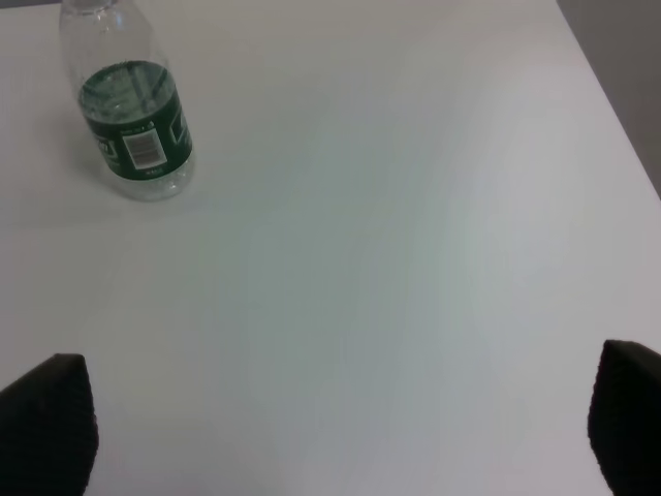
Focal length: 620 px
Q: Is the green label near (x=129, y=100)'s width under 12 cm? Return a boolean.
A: True
